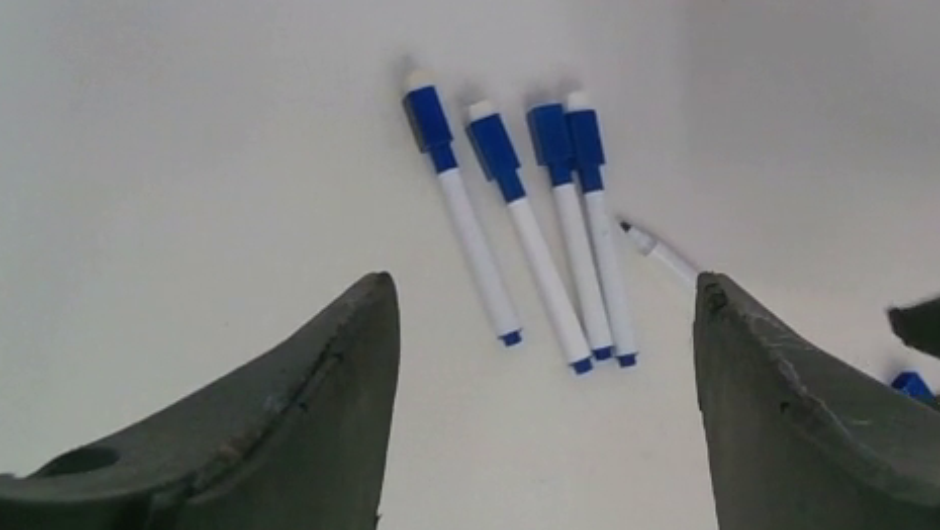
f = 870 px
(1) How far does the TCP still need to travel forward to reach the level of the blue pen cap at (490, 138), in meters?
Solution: 0.150 m or so.
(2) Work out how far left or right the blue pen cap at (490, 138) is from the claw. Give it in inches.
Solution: It comes to 0.9 in to the left.
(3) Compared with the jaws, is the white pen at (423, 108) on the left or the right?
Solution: It's left for the white pen at (423, 108).
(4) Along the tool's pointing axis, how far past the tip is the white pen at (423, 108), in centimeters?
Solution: About 15.5 cm.
